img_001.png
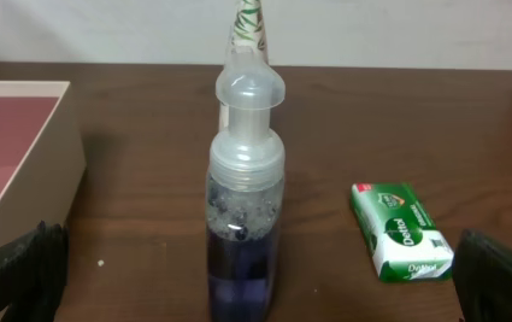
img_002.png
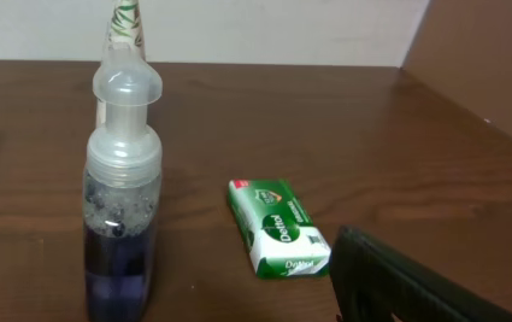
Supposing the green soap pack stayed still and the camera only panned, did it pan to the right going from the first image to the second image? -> Yes.
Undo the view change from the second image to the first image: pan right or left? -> Right.
